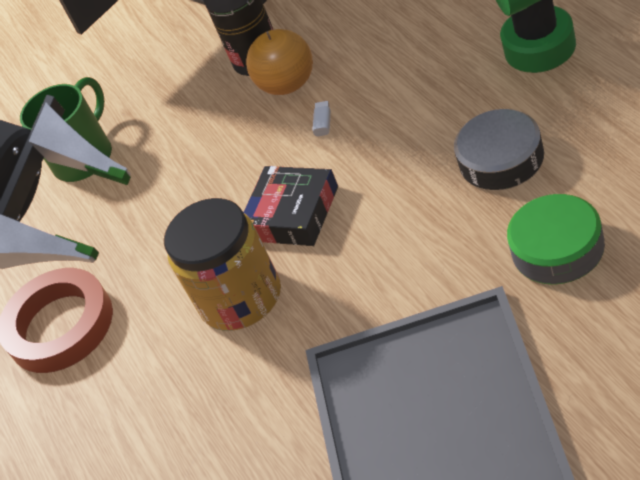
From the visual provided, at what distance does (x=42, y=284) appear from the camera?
1.28 m

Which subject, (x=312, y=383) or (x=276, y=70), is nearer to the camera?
(x=312, y=383)

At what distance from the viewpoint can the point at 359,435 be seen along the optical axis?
1073 mm

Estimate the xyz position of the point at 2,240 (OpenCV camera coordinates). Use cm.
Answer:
(-20.7, 0.0, 81.1)

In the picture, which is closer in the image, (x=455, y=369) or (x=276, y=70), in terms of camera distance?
(x=455, y=369)

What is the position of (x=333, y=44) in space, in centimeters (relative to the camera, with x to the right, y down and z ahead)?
(1.6, -22.5, 143.4)

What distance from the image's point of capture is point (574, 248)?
1.10 m

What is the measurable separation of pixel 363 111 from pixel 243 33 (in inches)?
6.64

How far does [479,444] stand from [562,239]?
0.20 m

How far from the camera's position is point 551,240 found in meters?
1.11

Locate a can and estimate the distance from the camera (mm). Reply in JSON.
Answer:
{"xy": [556, 239], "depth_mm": 1109}

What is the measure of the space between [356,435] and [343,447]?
1.5cm

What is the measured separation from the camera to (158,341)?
121.4 cm

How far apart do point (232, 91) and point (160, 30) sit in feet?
0.58

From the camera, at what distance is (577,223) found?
3.656 ft

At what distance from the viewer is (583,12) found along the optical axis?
134.7 centimetres

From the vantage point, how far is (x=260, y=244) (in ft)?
3.81

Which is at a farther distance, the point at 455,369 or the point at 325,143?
the point at 325,143
